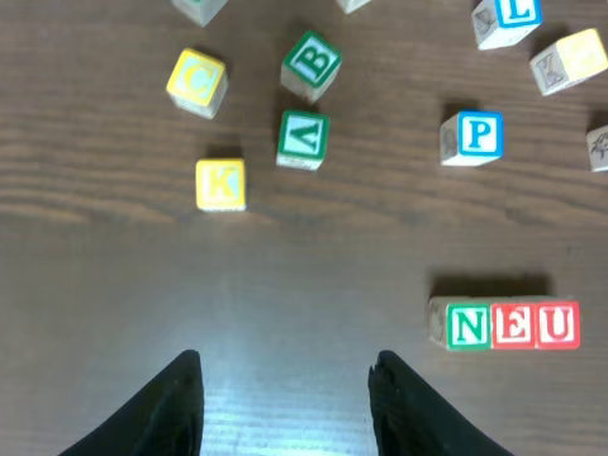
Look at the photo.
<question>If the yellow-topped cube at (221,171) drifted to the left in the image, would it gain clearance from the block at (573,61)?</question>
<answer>yes</answer>
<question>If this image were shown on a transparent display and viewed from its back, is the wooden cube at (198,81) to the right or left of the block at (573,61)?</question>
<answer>right</answer>
